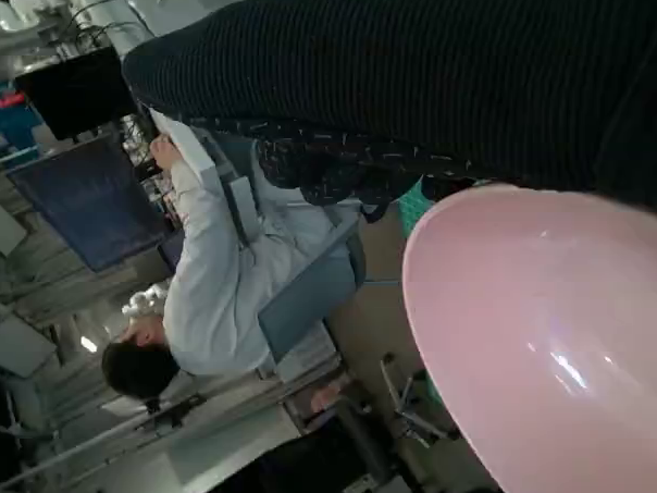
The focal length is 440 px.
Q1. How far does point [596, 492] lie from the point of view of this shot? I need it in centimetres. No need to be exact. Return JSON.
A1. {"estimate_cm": 19}

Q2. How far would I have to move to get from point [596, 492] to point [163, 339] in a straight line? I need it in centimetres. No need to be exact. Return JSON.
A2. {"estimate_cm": 102}

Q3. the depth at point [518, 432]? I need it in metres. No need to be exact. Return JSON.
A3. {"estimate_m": 0.22}

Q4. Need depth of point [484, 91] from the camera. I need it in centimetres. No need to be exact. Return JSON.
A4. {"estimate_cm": 6}

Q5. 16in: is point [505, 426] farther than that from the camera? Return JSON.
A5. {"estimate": false}

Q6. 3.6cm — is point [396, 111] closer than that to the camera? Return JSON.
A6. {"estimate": false}

